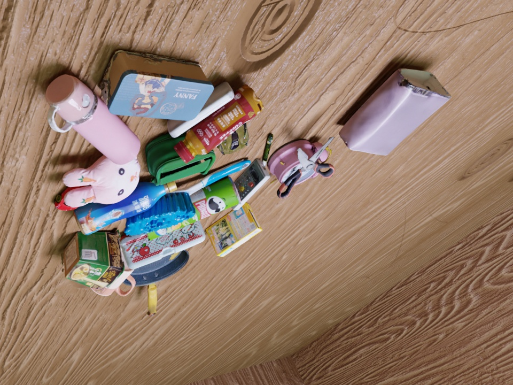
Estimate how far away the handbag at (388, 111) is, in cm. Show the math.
Edges: (350, 149), (433, 74)
Actual size ≈ 25.0 cm
Apparent size = √((433 - 350)² + (149 - 74)²) = 112 px
Focal length ≈ 490 px
Distance = focal length · actual size / apparent size = 490 · 25.0 / 112 = 109.4 cm
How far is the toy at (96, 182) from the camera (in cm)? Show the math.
Edges: (62, 181), (140, 172)
Actual size ≈ 14.8 cm
Apparent size = √((140 - 62)² + (181 - 172)²) = 79 px
Distance = focal length · actual size / apparent size = 490 · 14.8 / 79 = 91.8 cm
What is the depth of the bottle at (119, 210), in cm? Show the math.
Edges: (77, 222), (175, 182)
Actual size ≈ 22.2 cm
Apparent size = √((175 - 77)² + (222 - 182)²) = 106 px
Distance = focal length · actual size / apparent size = 490 · 22.2 / 106 = 102.6 cm
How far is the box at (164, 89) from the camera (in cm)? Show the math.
Edges: (101, 79), (212, 93)
Actual size ≈ 18.1 cm
Apparent size = √((212 - 101)² + (93 - 79)²) = 112 px
Distance = focal length · actual size / apparent size = 490 · 18.1 / 112 = 79.2 cm
